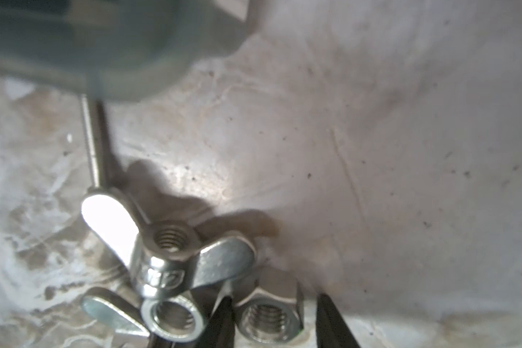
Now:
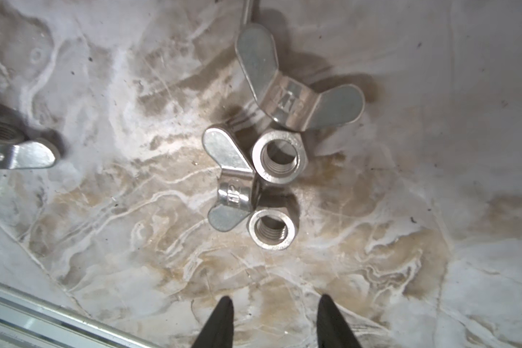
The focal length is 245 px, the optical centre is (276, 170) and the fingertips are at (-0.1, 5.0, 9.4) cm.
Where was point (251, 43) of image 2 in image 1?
[101, 211]
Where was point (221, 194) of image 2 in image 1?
out of view
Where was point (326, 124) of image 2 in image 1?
[217, 280]
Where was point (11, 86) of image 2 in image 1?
out of view
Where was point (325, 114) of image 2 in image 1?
[213, 270]
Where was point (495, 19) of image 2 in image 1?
[391, 140]
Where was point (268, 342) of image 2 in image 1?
out of view
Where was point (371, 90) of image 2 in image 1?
[268, 225]
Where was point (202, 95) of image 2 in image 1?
[82, 245]
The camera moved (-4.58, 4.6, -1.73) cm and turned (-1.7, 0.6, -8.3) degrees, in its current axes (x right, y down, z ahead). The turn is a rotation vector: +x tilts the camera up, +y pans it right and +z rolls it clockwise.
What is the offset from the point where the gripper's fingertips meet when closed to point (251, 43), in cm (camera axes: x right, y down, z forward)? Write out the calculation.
Same point in image 1: (101, 211)
Lens distortion: small
With the camera's turn undone = (101, 211) rotated by (1.7, -0.6, 8.3) degrees = (94, 178)
Disparity in x = 94 − 251 = -157 px
Pixels from centre = 94 − 276 = -182 px
Depth = (focal length × move right − pixels from centre × move ahead) ÷ disparity = (245 × (-4.58) − (-182) × (-1.73)) ÷ (-157) = (-1122.1 − 314.86) ÷ (-157) = -1436.96 ÷ (-157) = 9.2 cm
Right of the camera ≈ -0.9 cm
Down from the camera ≈ -4.4 cm
Offset = (right, down, depth) − fingertips = (-0.9, -4.4, 9.2) − (-0.1, 5.0, 9.4) = (-0.8, -9.4, -0.2) cm
Would closing now pinch that exact spot? no
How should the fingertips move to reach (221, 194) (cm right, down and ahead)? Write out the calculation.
Same point in image 1: out of view, so can't triangulate
Depth ≈ 11.3 cm
Right of the camera = (x − centre x) × depth ÷ focal length = (221 − 276) × 11.3 ÷ 245 = -2.5 cm
Down from the camera = (y − centre y) × depth ÷ focal length = (194 − 170) × 11.3 ÷ 245 = 1.1 cm
Offset = (right, down, depth) − fingertips = (-2.5, 1.1, 11.3) − (-0.1, 5.0, 9.4) = (-2.4, -3.9, 1.9) cm
Would closing now pinch that exact spot? no
